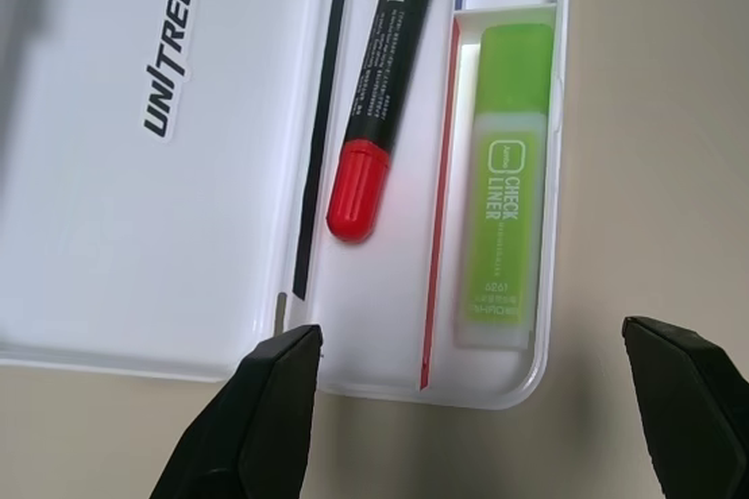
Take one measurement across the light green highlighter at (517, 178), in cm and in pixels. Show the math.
True size ≈ 2.4 cm
Edge pixels: (470, 175), (544, 180)
Size in the image = √((544 - 470)² + (180 - 175)²) = 74 px
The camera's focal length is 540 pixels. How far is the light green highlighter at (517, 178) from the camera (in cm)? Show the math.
Depth = focal length · true size / size in the image = 540 · 2.4 / 74 = 17.5 cm
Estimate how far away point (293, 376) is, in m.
0.106
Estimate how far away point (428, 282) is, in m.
0.180
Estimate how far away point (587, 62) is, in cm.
18.9
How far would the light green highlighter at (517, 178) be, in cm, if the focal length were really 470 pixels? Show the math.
Depth = focal length · true size / size in the image = 470 · 2.4 / 74 = 15.2 cm
